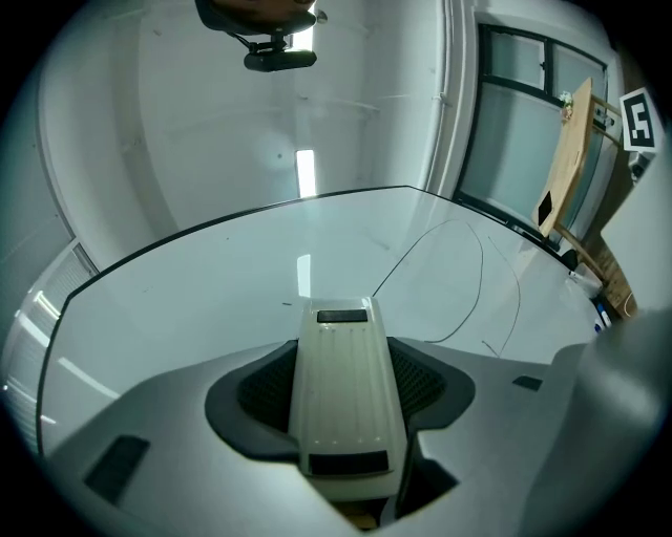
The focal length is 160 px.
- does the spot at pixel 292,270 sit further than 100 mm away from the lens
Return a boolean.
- true
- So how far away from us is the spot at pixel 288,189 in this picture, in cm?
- ~188.4 cm
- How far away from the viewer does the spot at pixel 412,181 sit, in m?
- ~1.858 m
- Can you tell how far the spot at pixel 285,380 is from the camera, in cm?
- ~6.7 cm
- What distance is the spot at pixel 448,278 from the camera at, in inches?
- ~7.2 in
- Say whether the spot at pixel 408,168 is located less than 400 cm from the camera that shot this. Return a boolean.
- true
